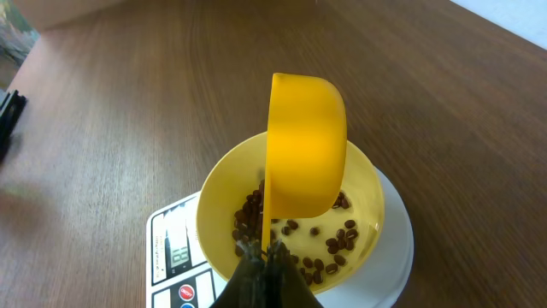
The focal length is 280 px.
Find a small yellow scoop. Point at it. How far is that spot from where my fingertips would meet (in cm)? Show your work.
Where the fingertips would meet: pixel (270, 255), depth ~ 9.5 cm
Small yellow scoop: pixel (289, 169), depth ~ 9.9 cm
Ahead = object depth - fingertip depth = 9.9 - 9.5 = 0.4 cm
Right of the fingertips ~ 0.7 cm
Down from the fingertips ~ -2.9 cm
Total distance = sqrt(ahead**2 + right**2 + down**2) = sqrt(0.4**2 + 0.7**2 + (-2.9)**2) = 3.0 cm
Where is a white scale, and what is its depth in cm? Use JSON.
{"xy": [185, 285], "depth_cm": 22.2}
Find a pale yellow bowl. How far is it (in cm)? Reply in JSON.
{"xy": [234, 178], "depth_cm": 21.5}
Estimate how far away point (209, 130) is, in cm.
36.0
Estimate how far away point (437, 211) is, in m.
0.24
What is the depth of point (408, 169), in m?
0.27
